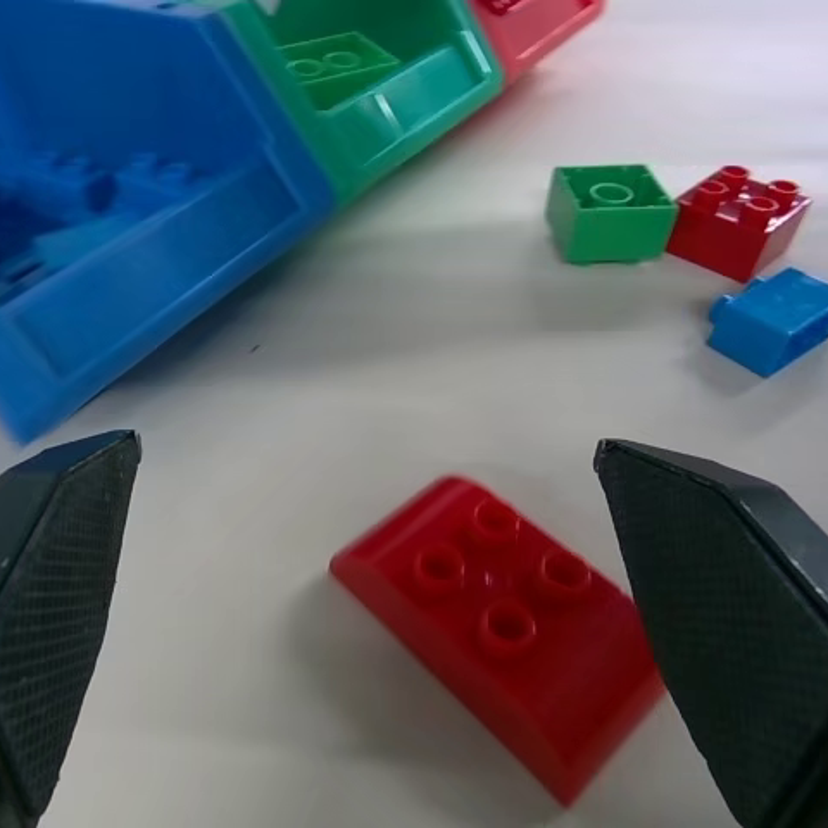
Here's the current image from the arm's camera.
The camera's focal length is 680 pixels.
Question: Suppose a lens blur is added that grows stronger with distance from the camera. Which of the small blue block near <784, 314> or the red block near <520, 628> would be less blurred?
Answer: the red block

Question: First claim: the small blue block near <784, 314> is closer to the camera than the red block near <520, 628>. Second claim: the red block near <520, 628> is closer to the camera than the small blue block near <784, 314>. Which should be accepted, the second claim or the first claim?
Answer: the second claim

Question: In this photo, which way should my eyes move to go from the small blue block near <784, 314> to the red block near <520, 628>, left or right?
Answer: left

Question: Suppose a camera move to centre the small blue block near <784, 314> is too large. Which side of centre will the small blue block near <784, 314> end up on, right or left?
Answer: left

